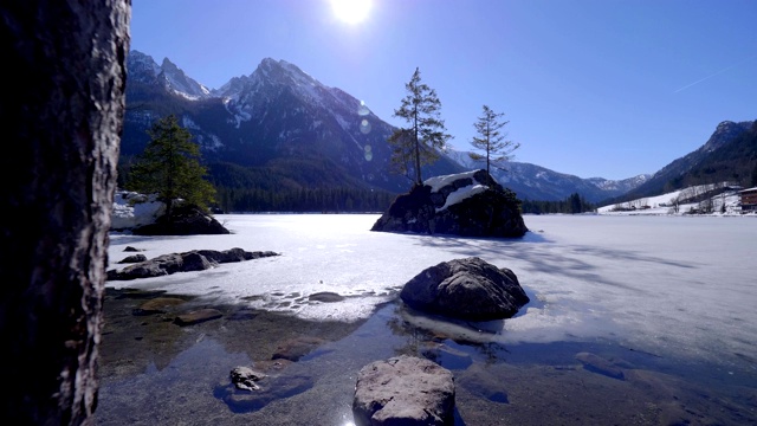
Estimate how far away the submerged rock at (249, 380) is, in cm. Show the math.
Endpoints: (229, 372), (263, 379)
True size ~ 36.0 cm
Apparent size = sqrt((263 - 229)**2 + (379 - 372)**2) = 35 px
Focal length ~ 330 px
Depth = focal length * true size / apparent size = 330 * 36.0 / 35 = 339.4 cm
